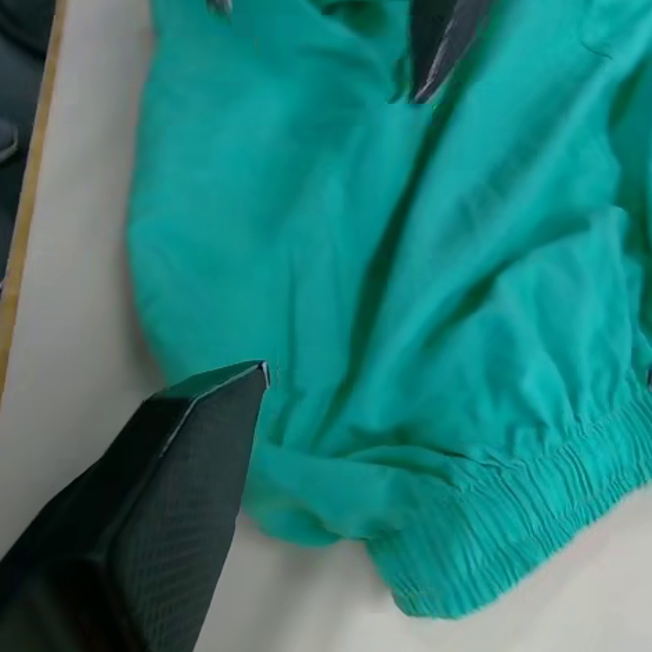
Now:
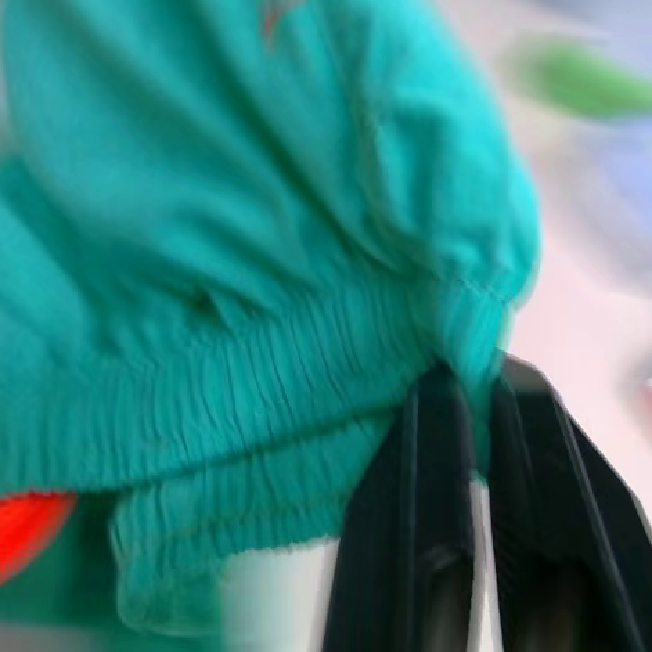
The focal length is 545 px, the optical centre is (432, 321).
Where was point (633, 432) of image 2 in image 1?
out of view
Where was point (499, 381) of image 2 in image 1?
on the gripper
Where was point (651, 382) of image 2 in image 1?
out of view
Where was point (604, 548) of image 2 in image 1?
on the gripper
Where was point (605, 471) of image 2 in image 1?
on the gripper
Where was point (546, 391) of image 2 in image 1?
on the gripper
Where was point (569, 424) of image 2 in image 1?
on the gripper
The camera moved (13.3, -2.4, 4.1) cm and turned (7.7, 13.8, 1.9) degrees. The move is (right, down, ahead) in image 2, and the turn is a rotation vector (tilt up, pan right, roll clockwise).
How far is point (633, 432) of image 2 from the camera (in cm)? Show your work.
Same point in image 1: out of view, so can't triangulate
Depth ≈ 36.1 cm
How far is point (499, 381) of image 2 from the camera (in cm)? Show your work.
Same point in image 1: it moves with the camera, so can't triangulate
Depth ≈ 8.2 cm
